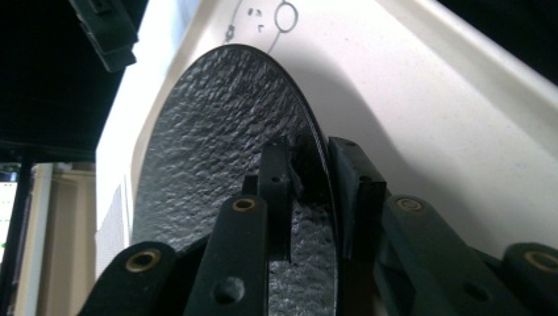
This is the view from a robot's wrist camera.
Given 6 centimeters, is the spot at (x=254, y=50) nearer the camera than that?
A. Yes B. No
B
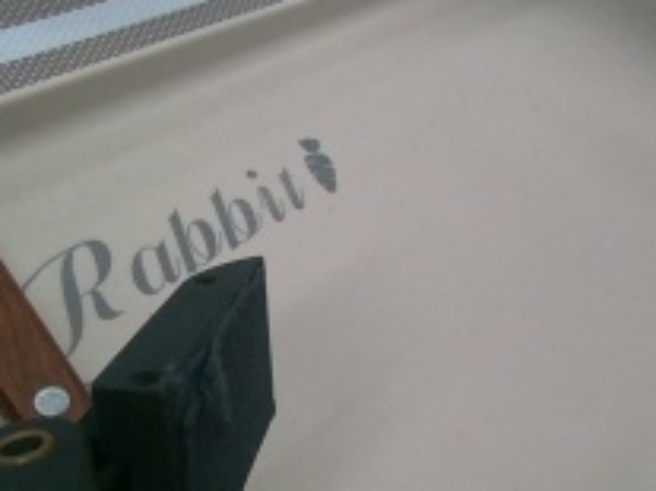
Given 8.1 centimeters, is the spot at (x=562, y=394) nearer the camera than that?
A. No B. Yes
A
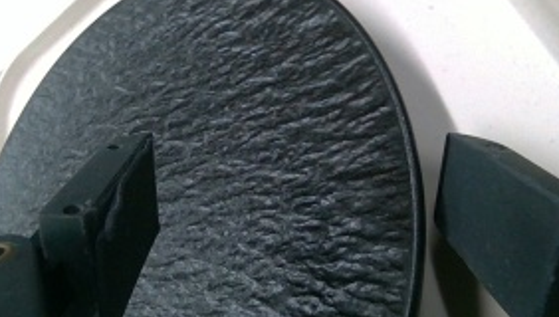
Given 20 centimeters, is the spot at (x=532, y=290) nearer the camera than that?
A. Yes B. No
A
